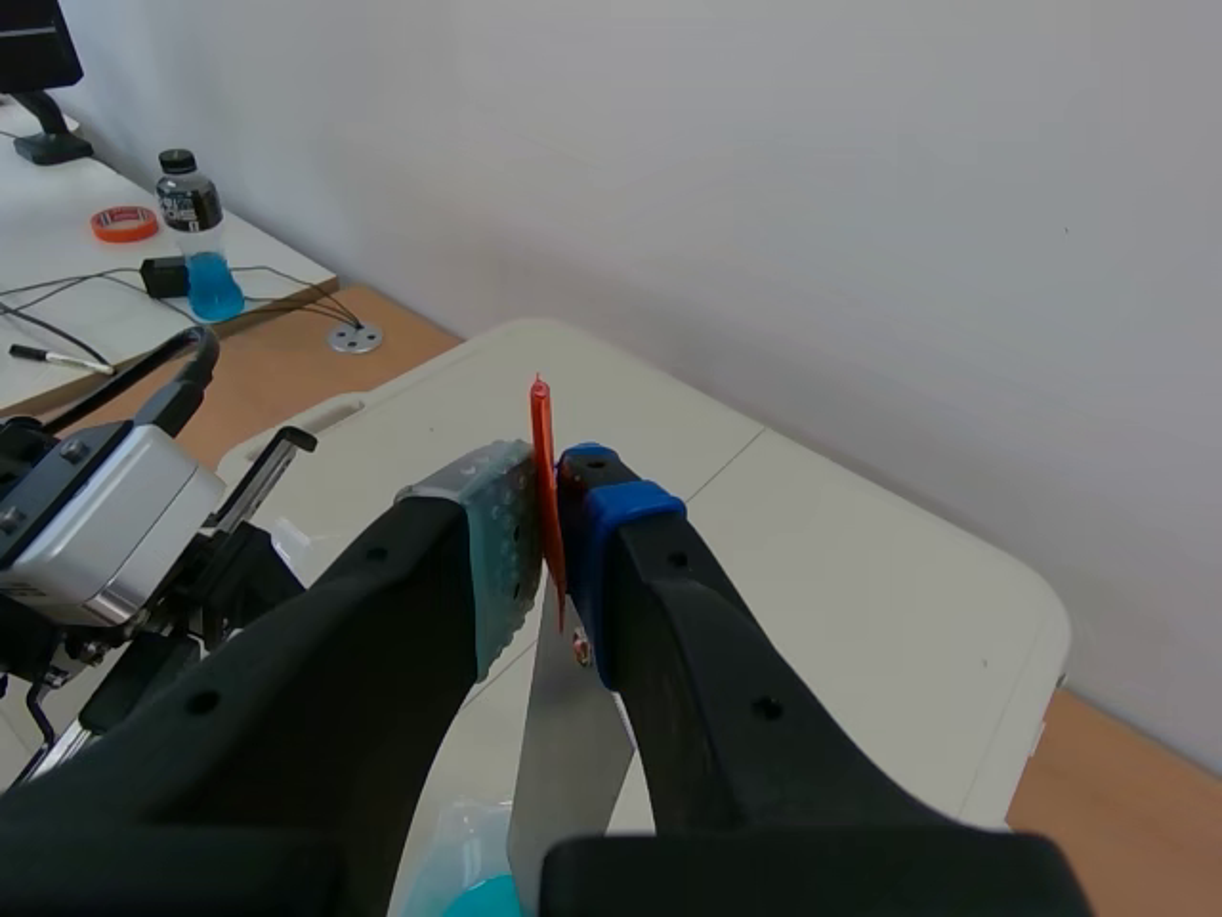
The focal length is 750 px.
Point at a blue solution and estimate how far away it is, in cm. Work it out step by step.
Pixel: (214, 295)
Edge pixels: (212, 253), (218, 320)
Apparent span = sqrt((218 - 212)^2 + (320 - 253)^2) = 67 px
True span ≈ 9.2 cm
Distance from the camera = focal length * true span / apparent span = 750 * 9.2 / 67 = 103.0 cm
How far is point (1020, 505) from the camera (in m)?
0.696
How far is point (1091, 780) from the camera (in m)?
0.694
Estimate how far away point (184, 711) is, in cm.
6.2
